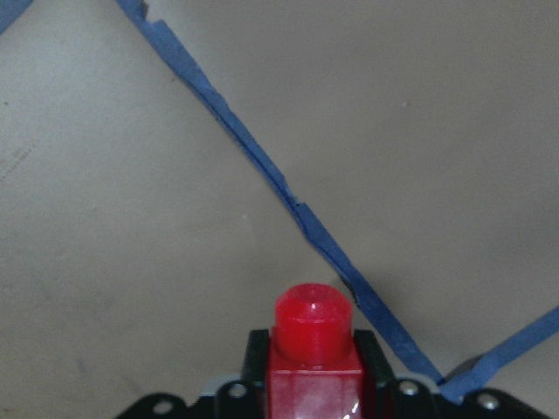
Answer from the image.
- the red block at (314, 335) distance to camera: 0.132 metres.
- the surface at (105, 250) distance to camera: 0.175 metres.
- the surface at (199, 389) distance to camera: 0.187 metres.
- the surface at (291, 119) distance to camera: 0.160 metres.
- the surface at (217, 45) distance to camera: 0.155 metres.
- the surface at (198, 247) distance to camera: 0.173 metres.
